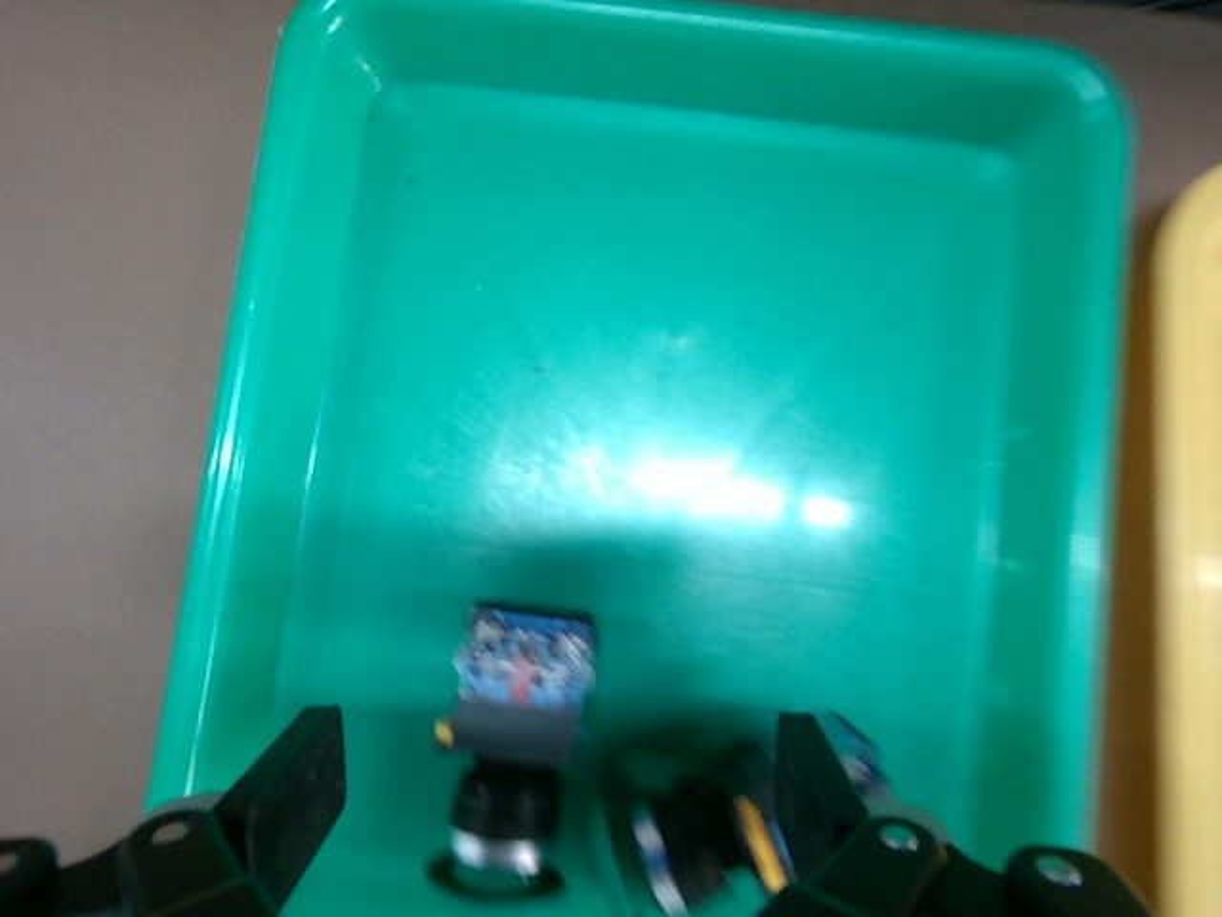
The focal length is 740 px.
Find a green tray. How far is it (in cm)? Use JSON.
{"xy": [667, 287], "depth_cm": 23.7}
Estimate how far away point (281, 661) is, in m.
0.224
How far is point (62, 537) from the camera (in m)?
0.229
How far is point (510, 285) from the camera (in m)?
0.238
